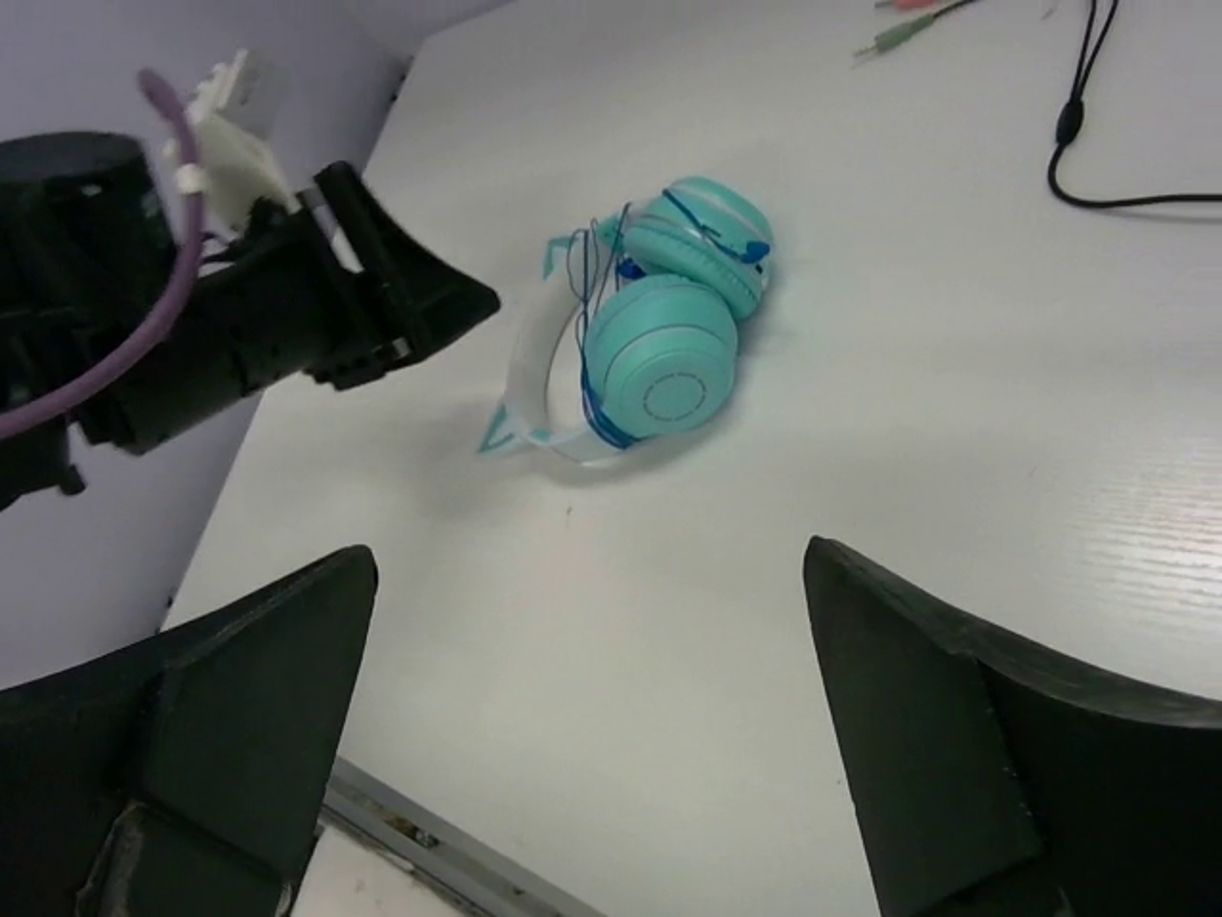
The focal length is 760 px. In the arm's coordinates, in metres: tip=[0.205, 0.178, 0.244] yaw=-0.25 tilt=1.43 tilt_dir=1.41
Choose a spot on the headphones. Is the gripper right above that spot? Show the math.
Headphones: at (659, 344)
Spot straight below the gripper: (910, 736)
Offset right in the picture ≈ -0.064 m
Offset up in the picture ≈ 0.181 m
Picture right, in the arm's axes = (cos(yaw), sin(yaw)) = (cos(-0.25), sin(-0.25)) = (0.969, -0.247)
Picture up, in the arm's axes = (-sin(yaw), cos(yaw)) = (0.247, 0.969)
Move = offset right × picture right + offset up × picture up = -0.064 × (0.969, -0.247) + 0.181 × (0.247, 0.969) = (-0.017, 0.191) m
Goal = tip + move = (0.205, 0.178) + (-0.017, 0.191) = (0.188, 0.369) m
Length of the move = √((-0.017)² + 0.191²) = 0.192 m
Lined up (within 0.02 m)? 0.192 ≥ 0.02, so no
